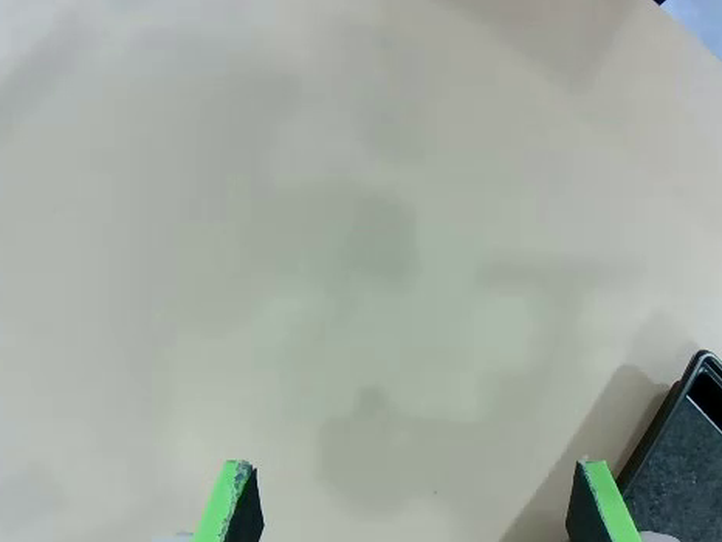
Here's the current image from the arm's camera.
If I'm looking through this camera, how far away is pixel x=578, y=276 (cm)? 27.1 centimeters from the camera.
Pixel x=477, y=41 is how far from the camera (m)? Depth: 0.297 meters.
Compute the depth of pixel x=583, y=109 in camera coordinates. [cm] The depth is 29.4 centimeters.
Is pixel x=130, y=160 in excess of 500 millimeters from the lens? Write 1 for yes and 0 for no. 0
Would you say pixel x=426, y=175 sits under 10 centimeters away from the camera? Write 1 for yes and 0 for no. 0
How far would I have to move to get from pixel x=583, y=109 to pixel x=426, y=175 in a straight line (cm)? 10.7 centimeters or so.
